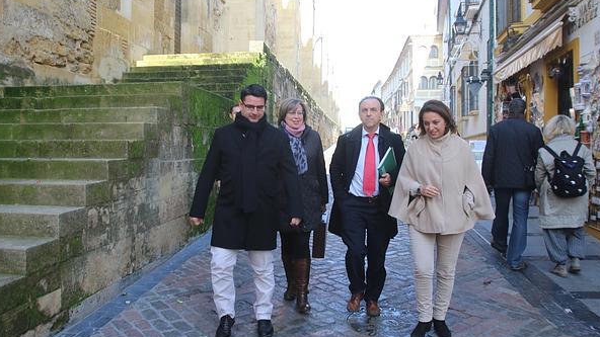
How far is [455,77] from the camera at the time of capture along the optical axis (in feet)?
80.2

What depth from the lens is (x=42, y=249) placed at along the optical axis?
3.66 meters

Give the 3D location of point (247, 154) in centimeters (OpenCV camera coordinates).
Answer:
(-39, -11, 379)

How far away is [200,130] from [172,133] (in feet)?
3.55

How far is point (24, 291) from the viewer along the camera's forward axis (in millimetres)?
3447

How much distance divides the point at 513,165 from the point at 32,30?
7.33 metres

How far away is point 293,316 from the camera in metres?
4.38

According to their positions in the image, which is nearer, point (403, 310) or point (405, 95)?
point (403, 310)

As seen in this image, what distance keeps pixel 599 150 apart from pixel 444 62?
25294 mm

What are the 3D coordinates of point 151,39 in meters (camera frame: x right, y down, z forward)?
(-3.81, -3.30, 13.11)

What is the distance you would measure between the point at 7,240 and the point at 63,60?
6104 mm

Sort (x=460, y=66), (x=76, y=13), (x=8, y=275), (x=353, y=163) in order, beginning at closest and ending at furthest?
(x=8, y=275)
(x=353, y=163)
(x=76, y=13)
(x=460, y=66)

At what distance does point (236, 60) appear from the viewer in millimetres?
11754

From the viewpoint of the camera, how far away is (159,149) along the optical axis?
6.01m

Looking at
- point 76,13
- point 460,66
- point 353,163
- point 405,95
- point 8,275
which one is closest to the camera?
point 8,275

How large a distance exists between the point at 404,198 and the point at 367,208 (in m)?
0.50

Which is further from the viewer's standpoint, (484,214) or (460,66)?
(460,66)

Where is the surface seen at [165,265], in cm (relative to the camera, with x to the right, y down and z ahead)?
(-157, 113, 596)

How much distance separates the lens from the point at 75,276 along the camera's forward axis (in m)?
4.11

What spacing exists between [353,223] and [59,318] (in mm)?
2397

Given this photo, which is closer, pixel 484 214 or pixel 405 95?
pixel 484 214

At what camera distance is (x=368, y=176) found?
13.9ft

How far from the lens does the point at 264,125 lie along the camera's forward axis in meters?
3.92
